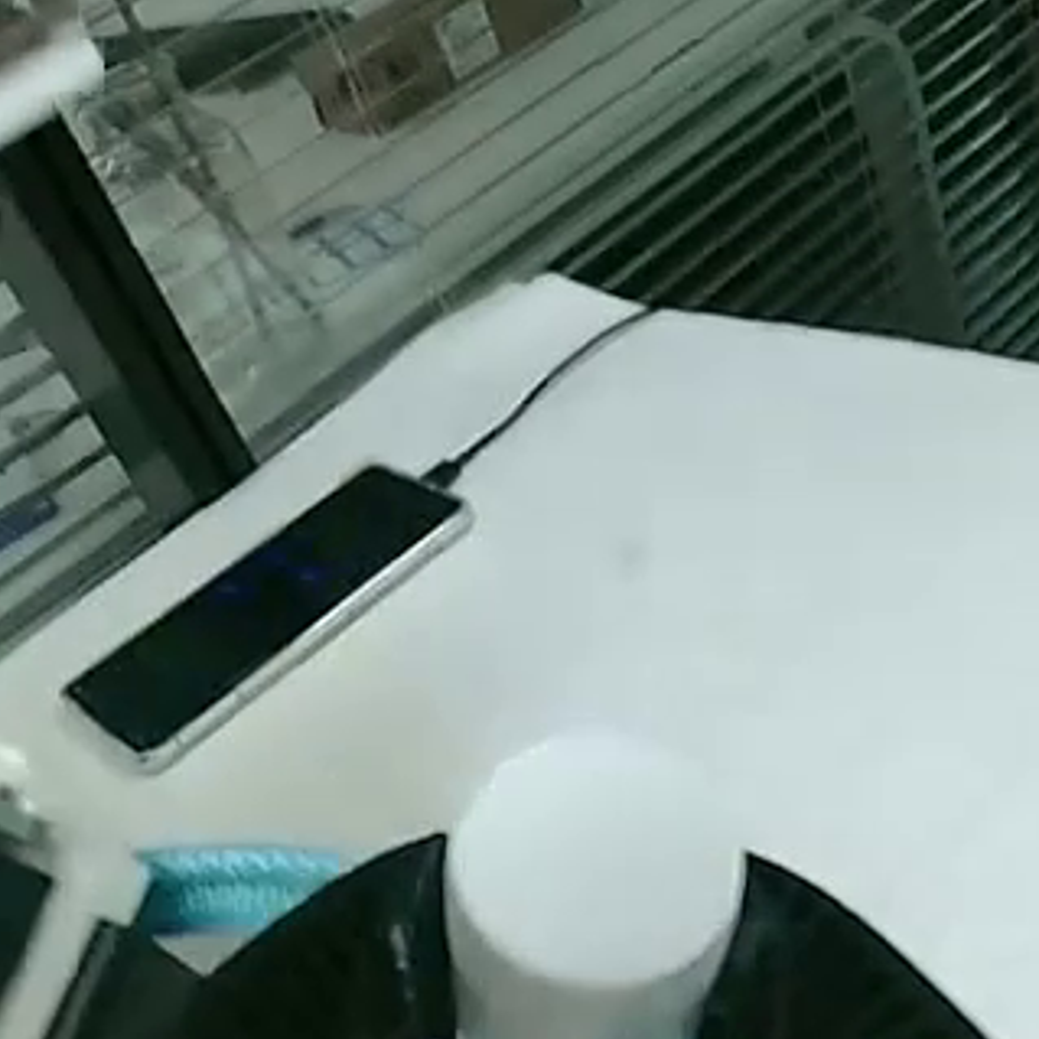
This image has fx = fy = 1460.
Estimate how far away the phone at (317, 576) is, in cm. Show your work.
Actual span: about 16.0 cm
Edges: (101, 735), (437, 489)
Span in the image = sqrt((437 - 101)^2 + (735 - 489)^2) = 416 px
Depth = focal length * actual span / span in the image = 1460 * 16.0 / 416 = 56.2 cm
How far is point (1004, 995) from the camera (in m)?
0.354
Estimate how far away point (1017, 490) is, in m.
0.492
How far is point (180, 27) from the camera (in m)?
0.628
